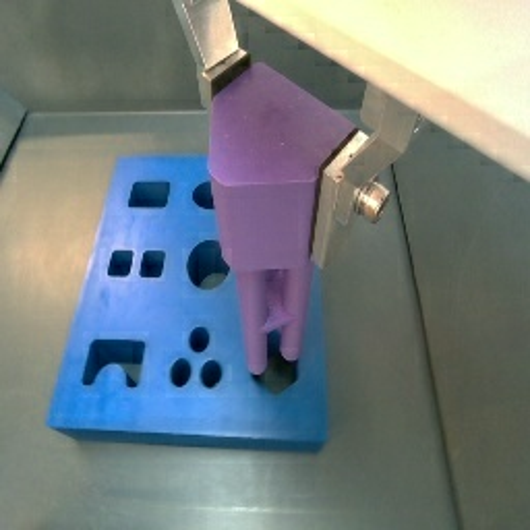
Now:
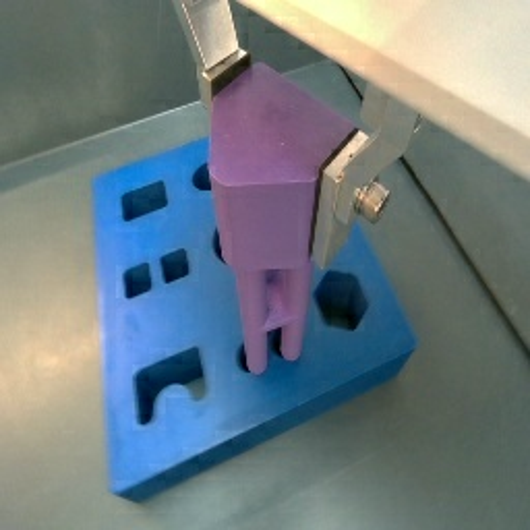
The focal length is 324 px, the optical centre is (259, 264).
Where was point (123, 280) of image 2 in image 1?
[110, 258]
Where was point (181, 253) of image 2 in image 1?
[161, 255]
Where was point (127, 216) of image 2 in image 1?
[131, 203]
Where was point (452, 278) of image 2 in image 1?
[411, 388]
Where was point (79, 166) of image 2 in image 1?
[122, 135]
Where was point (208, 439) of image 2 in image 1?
[126, 423]
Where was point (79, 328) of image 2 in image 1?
[80, 276]
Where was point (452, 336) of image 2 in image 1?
[387, 444]
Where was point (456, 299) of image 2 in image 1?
[407, 410]
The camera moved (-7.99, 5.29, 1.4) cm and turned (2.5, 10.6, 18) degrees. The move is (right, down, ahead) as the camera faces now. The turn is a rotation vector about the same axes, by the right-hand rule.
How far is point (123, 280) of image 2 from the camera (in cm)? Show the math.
Match in image 1: (110, 258)
Lens distortion: small
With the camera's turn undone = (110, 258) rotated by (-2.5, -10.6, -18) degrees = (39, 334)
Parallax in x = 39 − 123 = -84 px
Pixels from centre = 39 − 259 = -220 px
Depth = (focal length × move right − pixels from centre × move ahead) / parallax = (324 × (-7.99) − (-220) × 1.4) / (-84) = (-2588.76 − (-308)) / (-84) = -2280.76 / (-84) = 27.2 cm
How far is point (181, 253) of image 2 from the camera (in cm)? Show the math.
Match in image 1: (161, 255)
Lens distortion: small
With the camera's turn undone = (161, 255) rotated by (-2.5, -10.6, -18) degrees = (96, 312)
Parallax in x = 96 − 181 = -85 px
Pixels from centre = 96 − 259 = -163 px
Depth = (focal length × move right − pixels from centre × move ahead) / parallax = (324 × (-7.99) − (-163) × 1.4) / (-85) = (-2588.76 − (-228.2)) / (-85) = -2360.56 / (-85) = 27.8 cm
